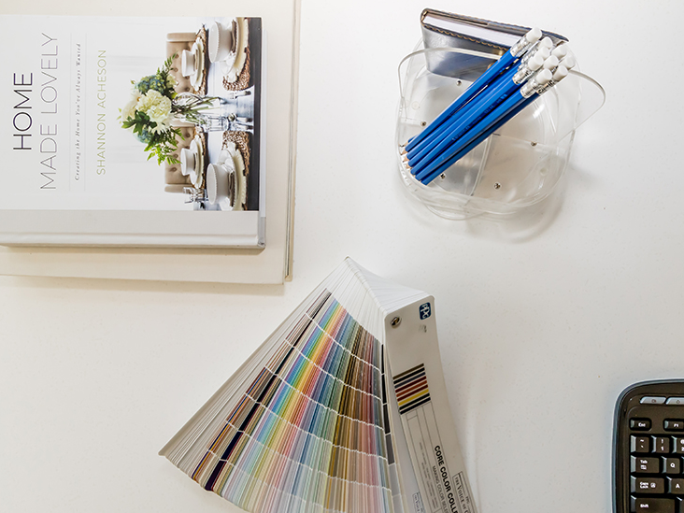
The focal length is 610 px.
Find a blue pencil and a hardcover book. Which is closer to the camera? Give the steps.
Blue pencil: at (493, 122), depth ≈ 47.6 cm
Hardcover book: at (127, 132), depth ≈ 55.0 cm
Compare the depths: 47.6 < 55.0
Answer: blue pencil
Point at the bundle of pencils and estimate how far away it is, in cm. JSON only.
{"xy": [488, 104], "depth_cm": 46.8}
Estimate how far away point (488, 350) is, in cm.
57.4
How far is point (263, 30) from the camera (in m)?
0.555
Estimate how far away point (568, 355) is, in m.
0.575
